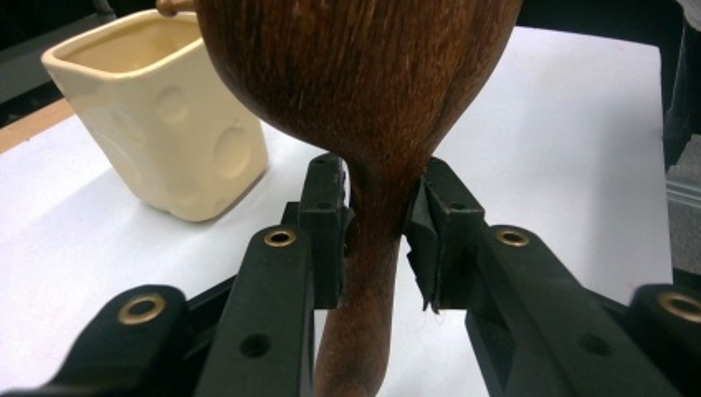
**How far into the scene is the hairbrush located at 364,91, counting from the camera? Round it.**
Approximately 0.07 metres

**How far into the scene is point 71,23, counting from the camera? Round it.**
Approximately 1.45 metres

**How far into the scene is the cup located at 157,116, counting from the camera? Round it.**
Approximately 0.18 metres

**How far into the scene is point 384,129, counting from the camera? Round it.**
Approximately 0.08 metres

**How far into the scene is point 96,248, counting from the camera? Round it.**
Approximately 0.24 metres

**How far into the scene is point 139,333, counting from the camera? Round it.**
Approximately 0.05 metres

